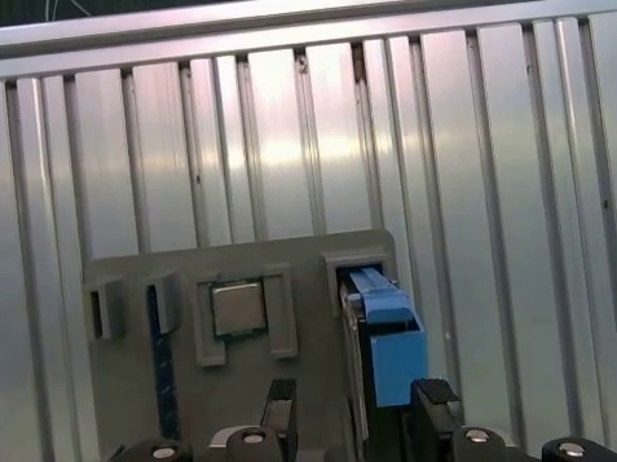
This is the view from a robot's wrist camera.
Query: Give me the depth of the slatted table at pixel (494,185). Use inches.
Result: 14.0 in.
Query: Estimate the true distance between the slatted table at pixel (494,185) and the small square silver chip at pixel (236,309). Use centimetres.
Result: I'd say 19.5 cm.
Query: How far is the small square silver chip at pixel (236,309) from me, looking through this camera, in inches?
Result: 13.0 in.
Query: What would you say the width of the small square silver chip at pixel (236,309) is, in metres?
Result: Something like 0.032 m.
